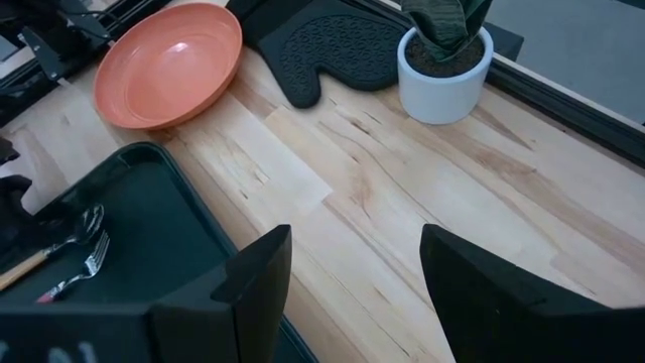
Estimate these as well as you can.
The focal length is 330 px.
wrist cam up-down from the tool axis to the mitt at (346,50) = Up 7 cm.
the mitt at (346,50) forward offset from fingertips along the gripper's pointing direction = 40 cm.
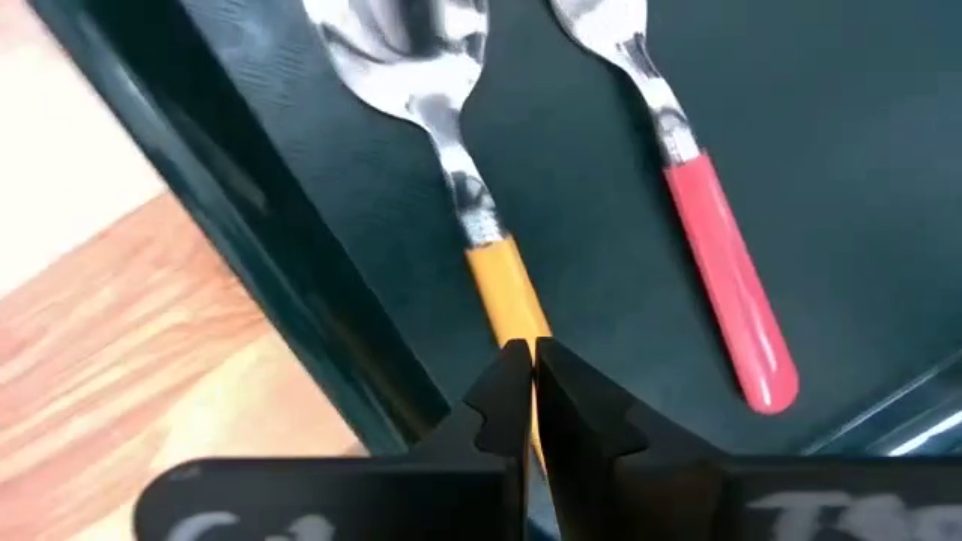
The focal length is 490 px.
wrist cam up-down from the tool axis to the yellow-handled spoon at (436,90) = Up 6 cm.
the red-handled fork at (707,239) forward offset from fingertips along the gripper's pointing direction = 4 cm.
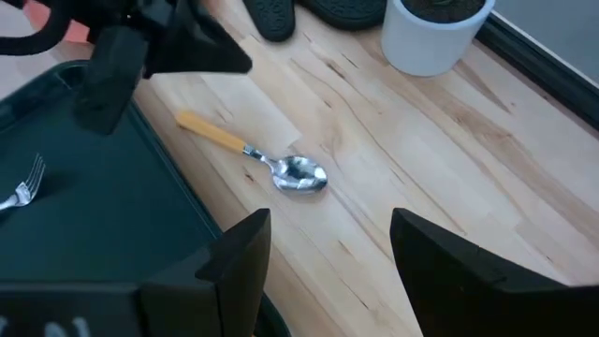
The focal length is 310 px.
the whole spoon at (257,153) forward offset from fingertips along the gripper's pointing direction = 22 cm.
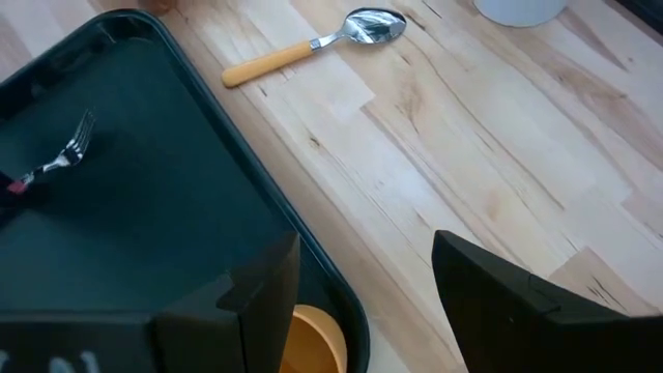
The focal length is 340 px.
the cup at (310,342) forward offset from fingertips along the gripper's pointing direction = 12 cm.
